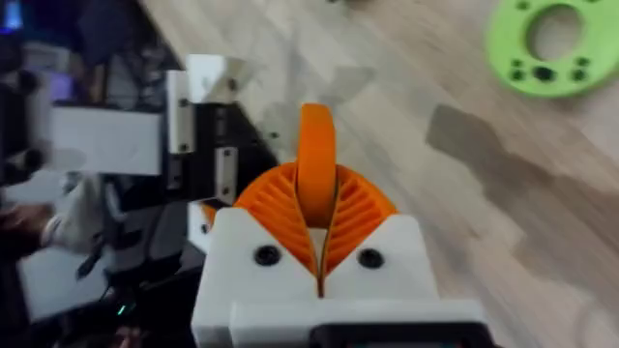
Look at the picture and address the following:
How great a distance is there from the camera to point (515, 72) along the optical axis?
27.7 centimetres

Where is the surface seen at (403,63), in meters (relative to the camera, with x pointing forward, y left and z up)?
(0.361, -0.092, 0.109)

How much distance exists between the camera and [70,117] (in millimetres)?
297

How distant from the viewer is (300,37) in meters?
0.463

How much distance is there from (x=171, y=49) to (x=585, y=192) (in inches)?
28.88

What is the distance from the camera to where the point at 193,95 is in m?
0.306

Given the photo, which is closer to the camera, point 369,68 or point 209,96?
point 209,96

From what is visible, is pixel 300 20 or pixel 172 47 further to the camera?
pixel 172 47

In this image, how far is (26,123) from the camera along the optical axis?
284mm

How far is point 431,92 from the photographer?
0.343 metres

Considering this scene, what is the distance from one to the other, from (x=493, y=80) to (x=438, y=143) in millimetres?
73

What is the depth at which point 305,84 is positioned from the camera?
467 millimetres

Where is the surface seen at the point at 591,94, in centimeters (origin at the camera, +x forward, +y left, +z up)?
(25.7, -20.2, 5.5)

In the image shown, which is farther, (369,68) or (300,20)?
(300,20)

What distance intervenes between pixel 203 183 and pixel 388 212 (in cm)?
21.6

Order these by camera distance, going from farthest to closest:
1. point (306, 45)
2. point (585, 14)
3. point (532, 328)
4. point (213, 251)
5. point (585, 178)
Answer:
point (306, 45)
point (532, 328)
point (585, 178)
point (585, 14)
point (213, 251)

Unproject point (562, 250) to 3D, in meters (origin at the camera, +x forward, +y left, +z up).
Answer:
(0.278, -0.195, -0.064)

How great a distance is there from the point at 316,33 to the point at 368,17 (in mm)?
80

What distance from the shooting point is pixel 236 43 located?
56.7cm

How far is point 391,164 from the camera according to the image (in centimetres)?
38.4

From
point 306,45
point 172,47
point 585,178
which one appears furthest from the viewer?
point 172,47

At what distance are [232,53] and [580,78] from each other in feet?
1.563

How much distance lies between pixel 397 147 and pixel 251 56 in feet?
0.954
